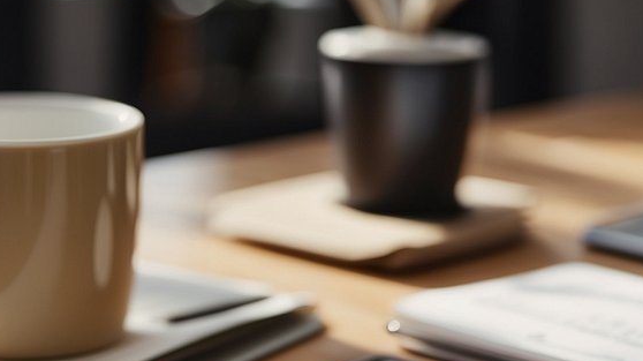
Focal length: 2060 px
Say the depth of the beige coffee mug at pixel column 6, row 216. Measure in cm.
approx. 84.7 cm

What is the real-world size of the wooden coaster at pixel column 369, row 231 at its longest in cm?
approx. 17.2 cm

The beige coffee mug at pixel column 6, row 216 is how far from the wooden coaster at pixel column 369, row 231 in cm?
approx. 29.7 cm

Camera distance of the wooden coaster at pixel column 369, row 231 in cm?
approx. 110.3 cm

